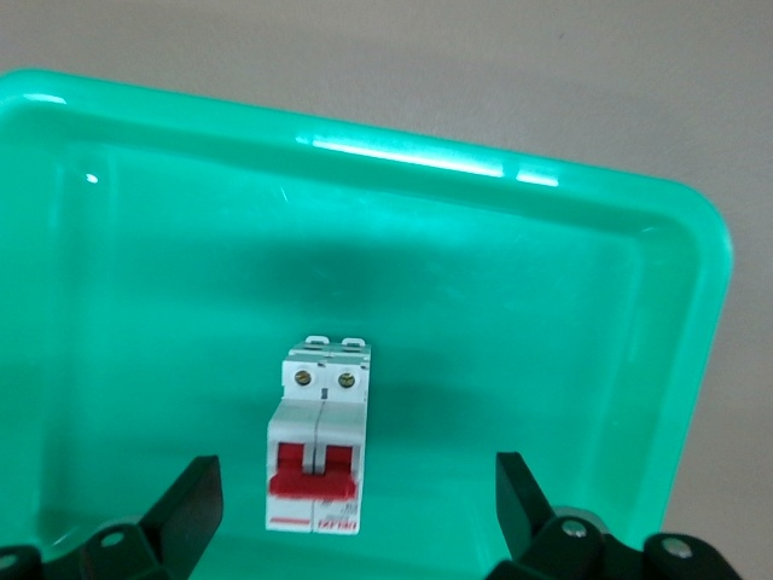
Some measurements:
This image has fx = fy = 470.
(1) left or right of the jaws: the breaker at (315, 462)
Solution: left
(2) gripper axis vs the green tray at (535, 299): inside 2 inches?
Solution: nope
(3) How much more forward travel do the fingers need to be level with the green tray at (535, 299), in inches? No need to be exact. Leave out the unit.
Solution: 3
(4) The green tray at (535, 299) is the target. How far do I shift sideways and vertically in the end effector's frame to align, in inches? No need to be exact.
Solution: 3 right and 2 up
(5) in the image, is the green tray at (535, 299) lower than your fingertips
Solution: nope
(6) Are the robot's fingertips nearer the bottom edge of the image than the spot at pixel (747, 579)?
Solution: nope
